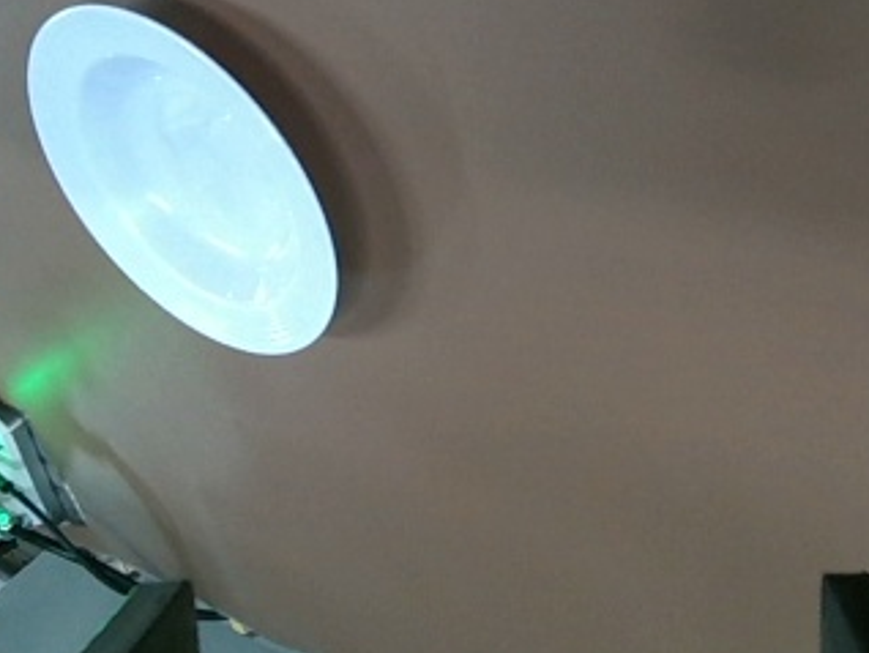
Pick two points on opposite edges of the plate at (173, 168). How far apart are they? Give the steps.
Actual span ≈ 21.5 cm
Edges: (53, 17), (312, 341)
Span in the image = √((312 - 53)² + (341 - 17)²) = 415 px
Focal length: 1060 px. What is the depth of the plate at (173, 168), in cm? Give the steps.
Distance = focal length · actual span / span in the image = 1060 · 21.5 / 415 = 54.9 cm
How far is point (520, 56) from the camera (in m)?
0.444
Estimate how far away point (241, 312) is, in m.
0.613
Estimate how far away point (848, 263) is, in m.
0.417
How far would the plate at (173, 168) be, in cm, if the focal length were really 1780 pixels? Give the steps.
Distance = focal length · actual span / span in the image = 1780 · 21.5 / 415 = 92.2 cm
